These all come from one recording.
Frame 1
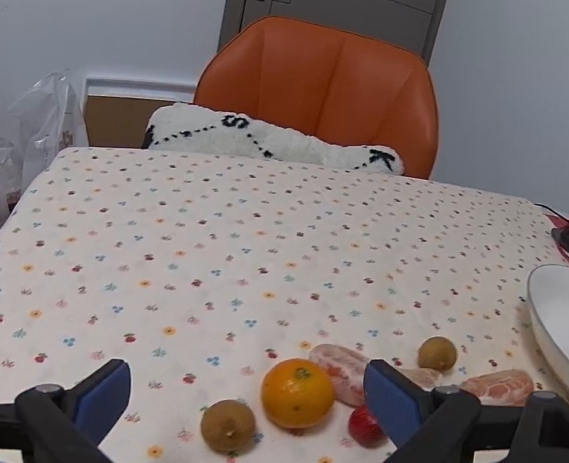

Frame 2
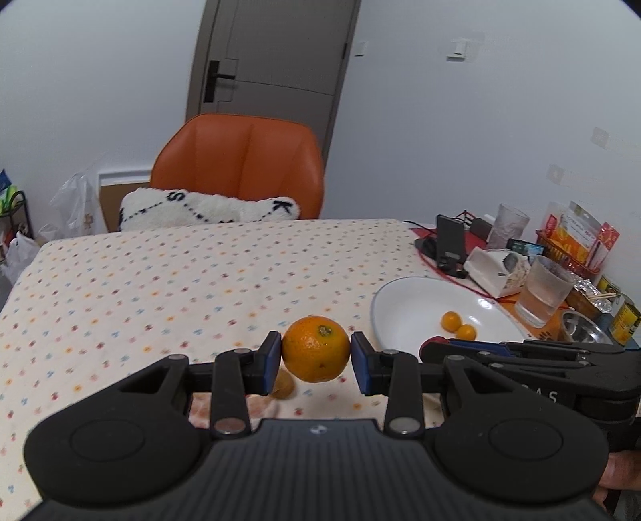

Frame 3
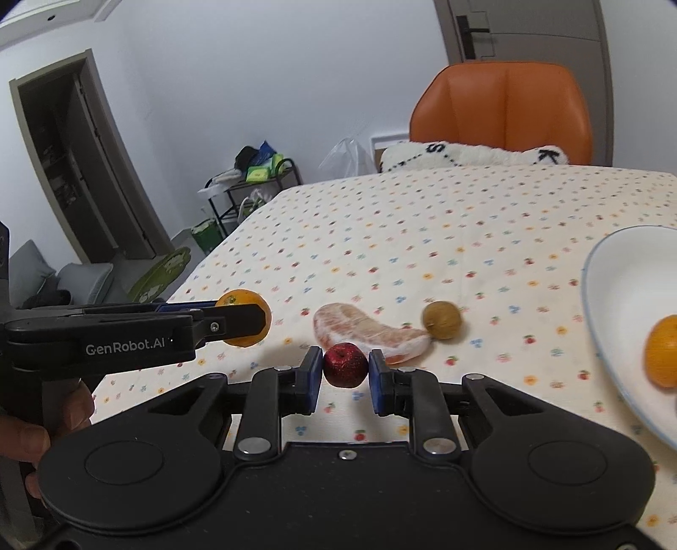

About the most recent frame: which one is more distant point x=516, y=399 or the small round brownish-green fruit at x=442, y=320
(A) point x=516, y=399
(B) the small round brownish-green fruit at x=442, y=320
B

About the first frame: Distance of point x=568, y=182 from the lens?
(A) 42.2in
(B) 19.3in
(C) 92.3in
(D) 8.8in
A

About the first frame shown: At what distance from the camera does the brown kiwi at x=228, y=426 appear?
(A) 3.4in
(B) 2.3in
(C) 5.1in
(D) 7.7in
D

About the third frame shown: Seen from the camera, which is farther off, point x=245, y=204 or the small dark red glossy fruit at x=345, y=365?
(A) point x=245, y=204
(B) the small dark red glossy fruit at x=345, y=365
A

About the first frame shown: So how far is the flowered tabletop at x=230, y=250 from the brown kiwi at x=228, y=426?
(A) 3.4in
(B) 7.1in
B

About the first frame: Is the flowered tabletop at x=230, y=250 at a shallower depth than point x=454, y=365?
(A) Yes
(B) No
B

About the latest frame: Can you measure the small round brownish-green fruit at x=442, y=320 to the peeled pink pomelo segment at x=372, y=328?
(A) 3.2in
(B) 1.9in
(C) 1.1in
B

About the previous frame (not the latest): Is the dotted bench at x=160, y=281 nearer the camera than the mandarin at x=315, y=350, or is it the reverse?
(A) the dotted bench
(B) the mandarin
B

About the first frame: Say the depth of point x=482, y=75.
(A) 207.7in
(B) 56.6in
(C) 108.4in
B

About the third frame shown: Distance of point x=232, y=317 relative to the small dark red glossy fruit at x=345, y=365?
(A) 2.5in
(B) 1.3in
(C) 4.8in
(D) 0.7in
A

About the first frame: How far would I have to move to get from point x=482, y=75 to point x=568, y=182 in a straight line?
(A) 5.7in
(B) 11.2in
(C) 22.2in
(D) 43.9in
C

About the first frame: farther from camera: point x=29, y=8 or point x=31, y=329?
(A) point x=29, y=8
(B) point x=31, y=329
A

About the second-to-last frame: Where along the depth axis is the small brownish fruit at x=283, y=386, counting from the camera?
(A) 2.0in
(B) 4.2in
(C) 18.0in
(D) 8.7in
D

